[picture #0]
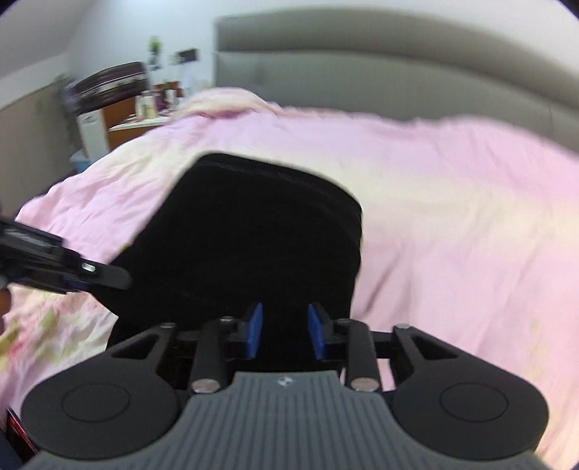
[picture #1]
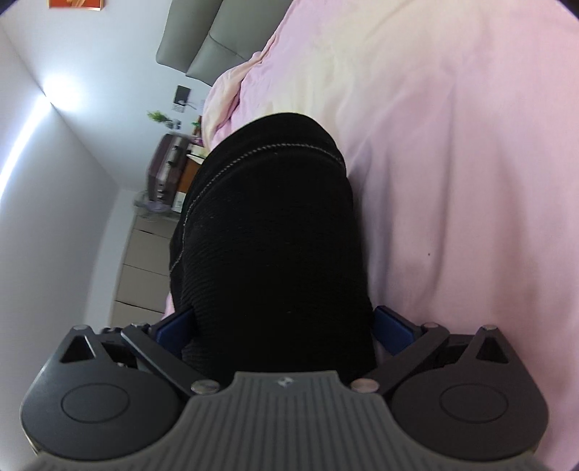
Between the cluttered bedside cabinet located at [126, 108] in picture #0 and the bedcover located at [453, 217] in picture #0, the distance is 185.9 cm.
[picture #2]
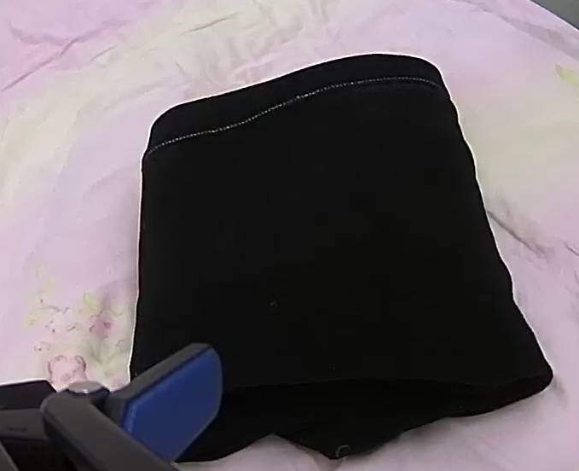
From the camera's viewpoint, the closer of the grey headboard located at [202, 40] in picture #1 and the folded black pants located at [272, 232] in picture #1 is the folded black pants.
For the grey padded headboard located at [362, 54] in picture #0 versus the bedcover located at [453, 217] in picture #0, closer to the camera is the bedcover.
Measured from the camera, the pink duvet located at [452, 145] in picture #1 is 11.4 cm away.
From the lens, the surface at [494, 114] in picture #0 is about 69.4 cm away.
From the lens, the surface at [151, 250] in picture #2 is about 45.2 cm away.
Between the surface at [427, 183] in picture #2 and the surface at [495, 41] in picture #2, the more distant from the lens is the surface at [495, 41] in picture #2.
